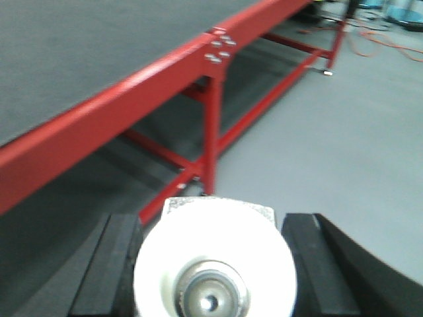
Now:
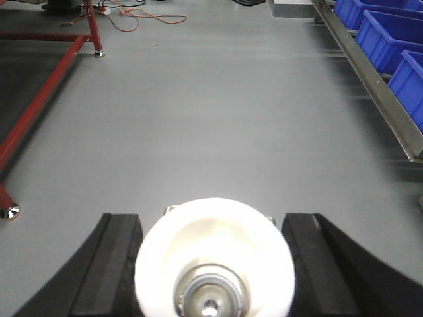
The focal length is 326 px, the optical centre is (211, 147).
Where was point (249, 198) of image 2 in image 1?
hidden
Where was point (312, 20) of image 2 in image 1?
out of view
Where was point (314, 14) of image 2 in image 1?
out of view
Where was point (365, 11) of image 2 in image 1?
out of view
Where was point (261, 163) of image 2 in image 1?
[343, 185]
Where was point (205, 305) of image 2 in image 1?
moved
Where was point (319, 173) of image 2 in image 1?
[409, 209]
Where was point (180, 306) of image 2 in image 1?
moved
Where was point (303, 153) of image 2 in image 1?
[393, 184]
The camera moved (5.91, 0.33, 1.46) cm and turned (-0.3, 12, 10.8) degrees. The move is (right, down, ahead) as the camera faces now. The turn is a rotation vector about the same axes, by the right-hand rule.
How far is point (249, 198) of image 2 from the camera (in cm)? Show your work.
Match in image 1: hidden, so can't triangulate
Depth ≈ 144.4 cm
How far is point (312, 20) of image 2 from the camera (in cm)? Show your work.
Match in image 1: out of view, so can't triangulate
Depth ≈ 268.0 cm
